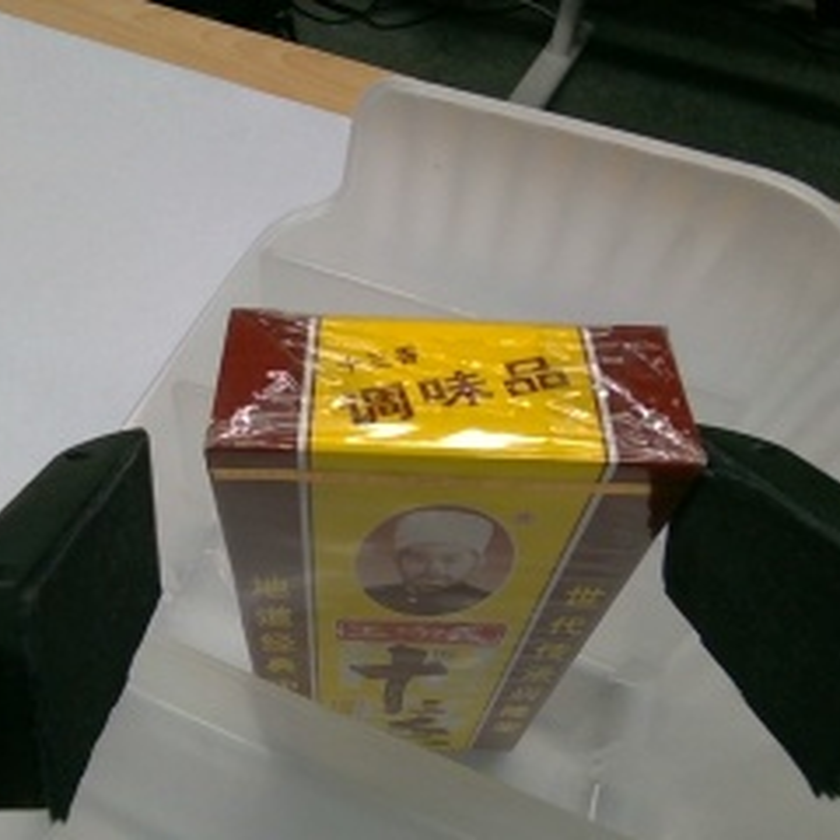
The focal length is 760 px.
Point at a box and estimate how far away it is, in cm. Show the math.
Position in the image: (456, 463)
Edges: (221, 522), (648, 541)
Size in the image = sqrt((648 - 221)^2 + (541 - 522)^2) = 427 px
Actual size ≈ 5.2 cm
Depth = focal length * actual size / size in the image = 760 * 5.2 / 427 = 9.3 cm
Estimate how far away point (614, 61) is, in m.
1.511
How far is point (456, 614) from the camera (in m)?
0.130
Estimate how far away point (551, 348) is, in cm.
9.2
